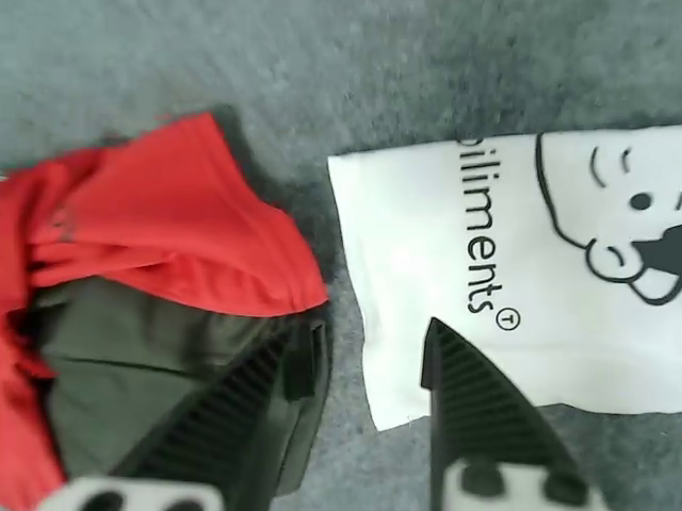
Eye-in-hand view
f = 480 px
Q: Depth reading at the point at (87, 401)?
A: about 23.9 centimeters
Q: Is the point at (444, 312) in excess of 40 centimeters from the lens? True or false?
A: false
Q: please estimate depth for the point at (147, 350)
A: about 23.5 centimeters
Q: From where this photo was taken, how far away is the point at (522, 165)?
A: about 24.4 centimeters
